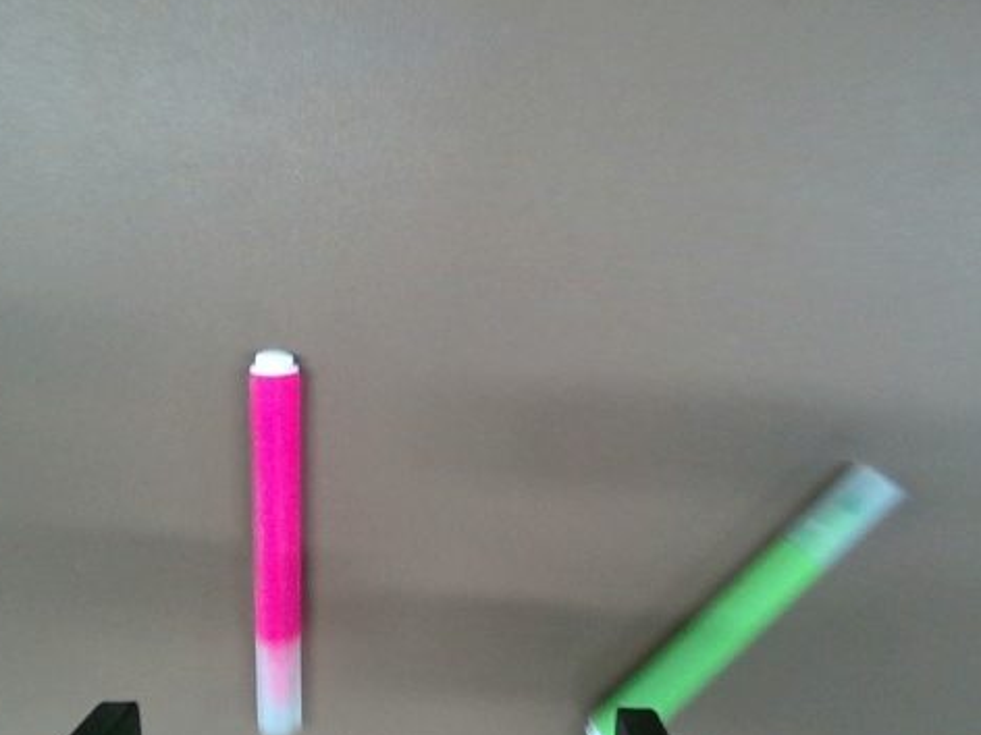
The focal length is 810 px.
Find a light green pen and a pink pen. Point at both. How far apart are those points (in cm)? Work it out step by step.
Light green pen: at (857, 503), depth ≈ 25.7 cm
Pink pen: at (275, 374), depth ≈ 24.9 cm
Gap in the image plane ≈ 19.0 cm
Depth gap = 25.7 - 24.9 = 0.8 cm
Straight-line distance = sqrt(gap in the image plane^2 + depth gap^2) = sqrt(19.0^2 + 0.8^2) = 19.0 cm
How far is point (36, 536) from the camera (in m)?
0.27
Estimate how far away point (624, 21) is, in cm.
23.3
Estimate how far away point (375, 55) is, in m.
0.24
